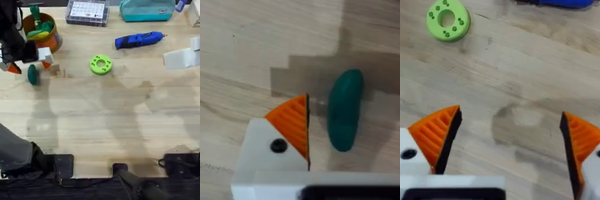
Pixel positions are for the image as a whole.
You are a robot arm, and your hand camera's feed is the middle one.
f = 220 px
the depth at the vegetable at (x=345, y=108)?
196 mm

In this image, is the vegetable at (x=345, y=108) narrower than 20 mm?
no

